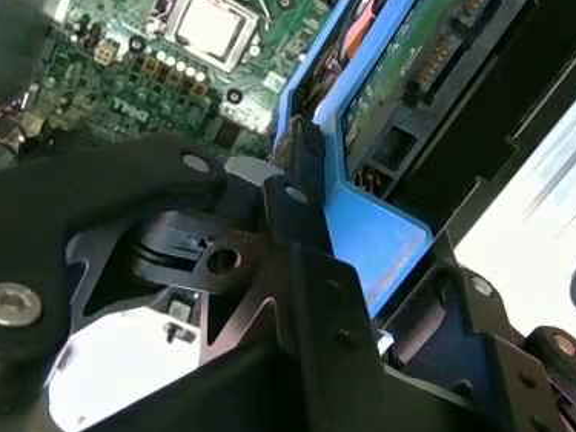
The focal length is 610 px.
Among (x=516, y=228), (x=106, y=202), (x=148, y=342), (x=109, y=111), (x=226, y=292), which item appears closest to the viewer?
(x=106, y=202)

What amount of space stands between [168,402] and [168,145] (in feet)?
0.180

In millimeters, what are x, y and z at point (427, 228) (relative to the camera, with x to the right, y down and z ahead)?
(31, 3, 135)

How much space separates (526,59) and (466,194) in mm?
33

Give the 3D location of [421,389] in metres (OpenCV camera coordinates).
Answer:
(0.020, 0.026, 0.091)

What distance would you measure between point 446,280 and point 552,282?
44.8 cm

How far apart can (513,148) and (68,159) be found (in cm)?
9.5

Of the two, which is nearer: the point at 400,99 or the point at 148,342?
the point at 400,99

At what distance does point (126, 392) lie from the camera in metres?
0.599

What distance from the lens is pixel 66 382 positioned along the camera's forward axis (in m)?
0.598

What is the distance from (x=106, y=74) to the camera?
16.78 inches

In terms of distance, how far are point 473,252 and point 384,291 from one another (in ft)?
1.302

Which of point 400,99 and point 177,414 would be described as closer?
point 177,414

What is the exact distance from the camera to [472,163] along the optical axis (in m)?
0.140

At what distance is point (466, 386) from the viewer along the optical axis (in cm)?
10.2

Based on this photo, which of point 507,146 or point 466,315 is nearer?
point 466,315

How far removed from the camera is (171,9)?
0.403 m

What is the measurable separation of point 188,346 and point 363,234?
0.767 ft

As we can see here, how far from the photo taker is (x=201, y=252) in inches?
4.31

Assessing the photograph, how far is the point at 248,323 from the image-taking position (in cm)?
9.9

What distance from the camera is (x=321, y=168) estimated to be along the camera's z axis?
0.148 meters

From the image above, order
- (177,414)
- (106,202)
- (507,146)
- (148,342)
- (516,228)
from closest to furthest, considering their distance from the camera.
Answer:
(177,414) → (106,202) → (507,146) → (516,228) → (148,342)

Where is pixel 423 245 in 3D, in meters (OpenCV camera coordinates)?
(0.030, 0.007, 0.136)
